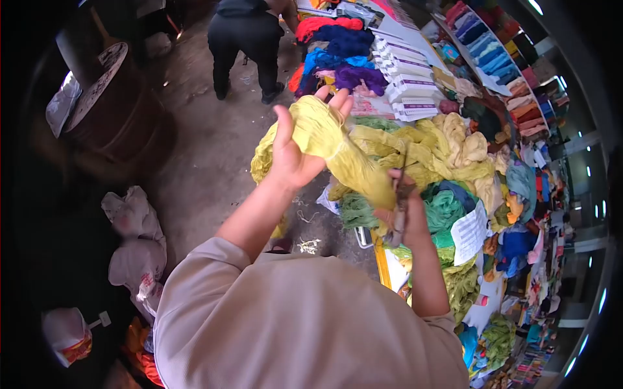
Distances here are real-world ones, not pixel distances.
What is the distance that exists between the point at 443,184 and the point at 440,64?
118.6 cm

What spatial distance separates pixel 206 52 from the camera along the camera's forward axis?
152.6 centimetres

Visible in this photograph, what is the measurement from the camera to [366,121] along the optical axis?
32.92 inches

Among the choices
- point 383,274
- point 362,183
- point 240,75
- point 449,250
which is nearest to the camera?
point 362,183

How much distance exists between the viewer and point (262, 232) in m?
0.32

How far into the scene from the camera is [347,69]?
0.82 m

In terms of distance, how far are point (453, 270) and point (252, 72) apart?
202.0 centimetres

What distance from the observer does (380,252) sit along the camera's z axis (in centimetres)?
77.6

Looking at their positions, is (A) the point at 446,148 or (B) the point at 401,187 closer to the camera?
(B) the point at 401,187

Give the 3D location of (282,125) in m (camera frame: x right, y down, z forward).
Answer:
(-0.049, -0.097, 0.256)

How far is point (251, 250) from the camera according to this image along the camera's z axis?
1.067 feet

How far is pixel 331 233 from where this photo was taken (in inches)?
57.35

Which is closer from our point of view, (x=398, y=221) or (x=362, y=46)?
(x=398, y=221)

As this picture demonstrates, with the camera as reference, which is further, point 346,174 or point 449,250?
point 449,250

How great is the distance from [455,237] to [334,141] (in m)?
0.67

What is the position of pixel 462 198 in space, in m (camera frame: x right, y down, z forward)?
(0.641, 0.007, 0.717)

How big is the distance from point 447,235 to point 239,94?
6.162 feet

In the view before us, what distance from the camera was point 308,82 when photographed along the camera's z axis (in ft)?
3.25

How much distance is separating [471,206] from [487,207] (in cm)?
28.2

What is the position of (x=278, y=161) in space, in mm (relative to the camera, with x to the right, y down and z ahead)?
(-59, -52, 288)

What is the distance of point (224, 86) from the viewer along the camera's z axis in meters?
1.29

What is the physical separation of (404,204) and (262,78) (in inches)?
51.32

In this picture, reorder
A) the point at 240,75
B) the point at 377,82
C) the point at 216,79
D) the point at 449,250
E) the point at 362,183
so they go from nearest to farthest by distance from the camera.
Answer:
the point at 362,183, the point at 449,250, the point at 377,82, the point at 216,79, the point at 240,75
